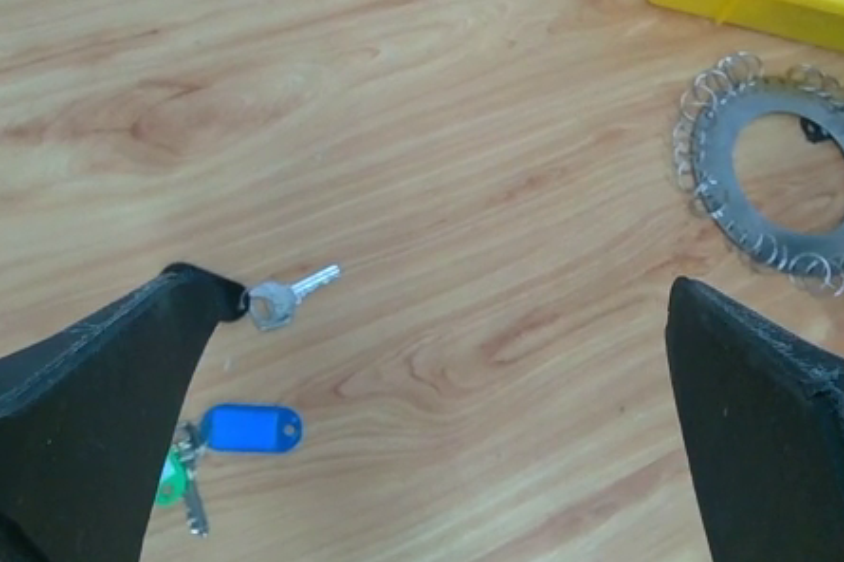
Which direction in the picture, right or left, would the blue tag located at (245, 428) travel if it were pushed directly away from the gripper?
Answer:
left
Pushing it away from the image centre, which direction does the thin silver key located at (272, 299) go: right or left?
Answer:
left
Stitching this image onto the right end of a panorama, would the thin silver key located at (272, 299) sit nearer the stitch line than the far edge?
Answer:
yes
